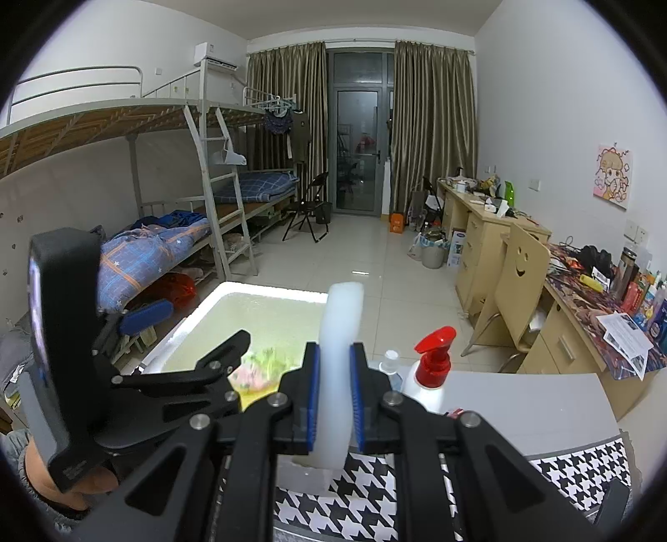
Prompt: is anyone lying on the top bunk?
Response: No, the top bunk has nobody on it.

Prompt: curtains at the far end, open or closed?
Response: Open, pulled to the sides

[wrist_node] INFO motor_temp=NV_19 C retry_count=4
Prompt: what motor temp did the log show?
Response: The log shows a motor temp of NV_19 C.

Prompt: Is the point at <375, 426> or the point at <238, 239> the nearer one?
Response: the point at <375, 426>

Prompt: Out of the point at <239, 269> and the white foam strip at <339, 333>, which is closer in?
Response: the white foam strip at <339, 333>

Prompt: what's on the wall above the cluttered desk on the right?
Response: A cartoon girl picture

